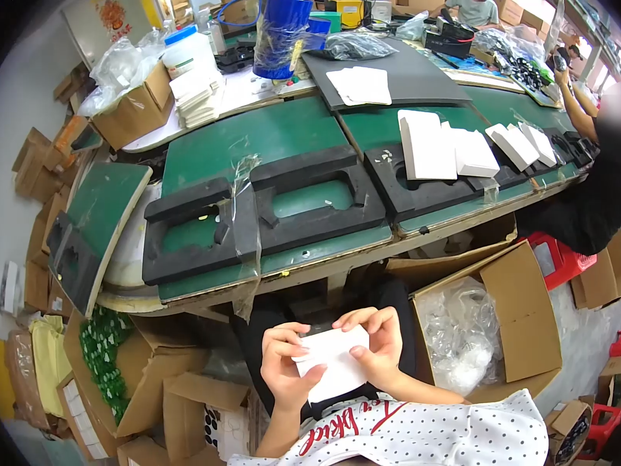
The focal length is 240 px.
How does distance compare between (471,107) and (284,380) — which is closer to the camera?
(284,380)

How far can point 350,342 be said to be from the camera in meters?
0.25

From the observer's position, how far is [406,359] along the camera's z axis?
476mm

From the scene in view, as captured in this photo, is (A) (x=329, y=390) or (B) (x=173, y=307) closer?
(A) (x=329, y=390)

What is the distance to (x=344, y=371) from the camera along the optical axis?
0.25 meters

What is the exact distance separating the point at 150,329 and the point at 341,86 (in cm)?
97.5

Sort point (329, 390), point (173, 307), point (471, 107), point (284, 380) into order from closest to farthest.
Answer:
1. point (284, 380)
2. point (329, 390)
3. point (173, 307)
4. point (471, 107)

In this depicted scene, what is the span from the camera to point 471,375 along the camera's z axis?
25.19 inches

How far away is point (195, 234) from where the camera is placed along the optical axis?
1.173 feet

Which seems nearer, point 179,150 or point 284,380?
point 284,380

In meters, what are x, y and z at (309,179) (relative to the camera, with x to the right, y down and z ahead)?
(-0.002, -0.085, 0.372)

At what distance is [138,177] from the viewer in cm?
45.3

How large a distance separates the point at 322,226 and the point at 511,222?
1154 millimetres

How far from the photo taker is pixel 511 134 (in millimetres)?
362

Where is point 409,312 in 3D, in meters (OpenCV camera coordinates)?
(0.257, 0.206, 0.558)

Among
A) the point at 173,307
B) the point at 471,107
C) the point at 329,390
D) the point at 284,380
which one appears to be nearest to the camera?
the point at 284,380

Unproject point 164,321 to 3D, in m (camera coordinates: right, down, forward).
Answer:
(-0.565, 0.332, 0.742)

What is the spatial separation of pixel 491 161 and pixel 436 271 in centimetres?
40.3

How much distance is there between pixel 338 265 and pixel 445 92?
518 millimetres

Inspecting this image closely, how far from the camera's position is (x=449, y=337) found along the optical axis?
2.585 ft

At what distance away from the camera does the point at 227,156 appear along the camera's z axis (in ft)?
1.47

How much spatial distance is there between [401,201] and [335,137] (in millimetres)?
204

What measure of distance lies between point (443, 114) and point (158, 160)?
0.76m
